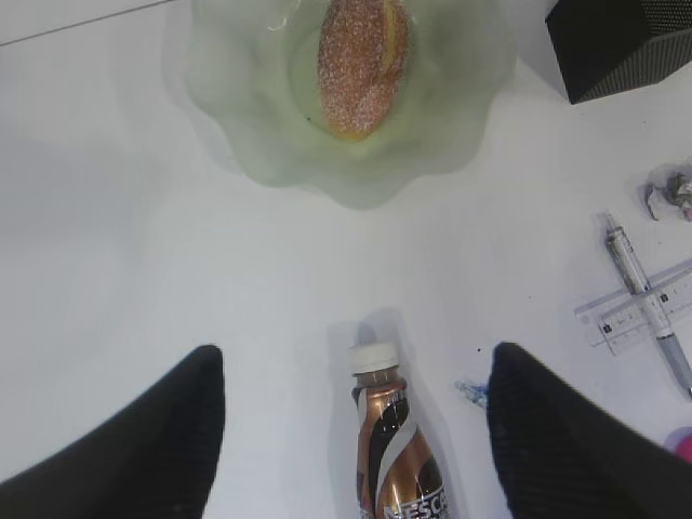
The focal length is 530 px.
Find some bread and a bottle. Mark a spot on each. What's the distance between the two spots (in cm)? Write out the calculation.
Bread: at (363, 40), depth ≈ 34.4 cm
Bottle: at (400, 486), depth ≈ 32.8 cm
Offset in the image plane ≈ 28.0 cm
Depth offset = 34.4 - 32.8 = 1.6 cm
Distance = √(offset in the image plane² + depth offset²) = √(28.0² + 1.6²) = 28.0 cm
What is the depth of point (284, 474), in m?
0.381
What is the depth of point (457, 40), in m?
0.384
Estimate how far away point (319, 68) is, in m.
0.356
